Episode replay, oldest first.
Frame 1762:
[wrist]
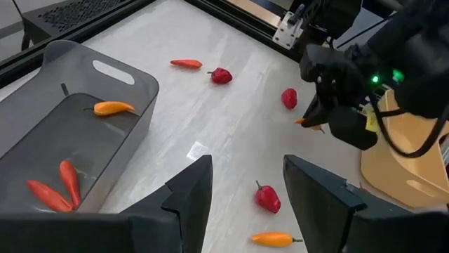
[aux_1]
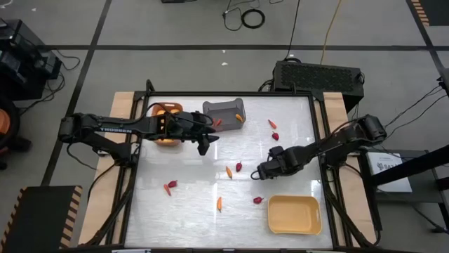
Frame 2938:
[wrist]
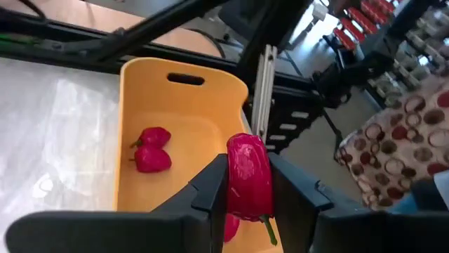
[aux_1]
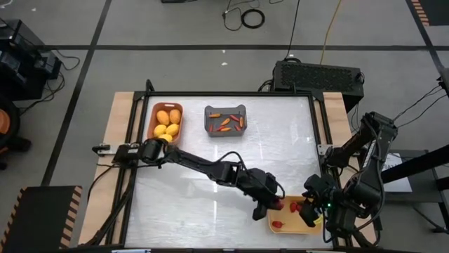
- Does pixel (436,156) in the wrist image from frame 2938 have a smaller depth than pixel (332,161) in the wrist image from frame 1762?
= no
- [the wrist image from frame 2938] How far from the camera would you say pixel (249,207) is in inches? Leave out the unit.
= 3.5
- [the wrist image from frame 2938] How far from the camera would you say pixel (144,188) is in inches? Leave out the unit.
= 9.0
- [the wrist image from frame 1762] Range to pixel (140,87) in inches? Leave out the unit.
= 11.7
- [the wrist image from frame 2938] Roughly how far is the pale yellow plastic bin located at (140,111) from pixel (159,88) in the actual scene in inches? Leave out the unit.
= 1.4
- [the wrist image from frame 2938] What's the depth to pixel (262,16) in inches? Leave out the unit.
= 13.0
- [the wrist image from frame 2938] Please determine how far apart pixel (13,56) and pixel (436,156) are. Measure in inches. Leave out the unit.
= 61.8
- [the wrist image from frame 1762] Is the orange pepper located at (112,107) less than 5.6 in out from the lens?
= no
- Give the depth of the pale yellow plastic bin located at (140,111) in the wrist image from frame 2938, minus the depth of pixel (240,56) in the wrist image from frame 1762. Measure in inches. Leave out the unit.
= -8.9
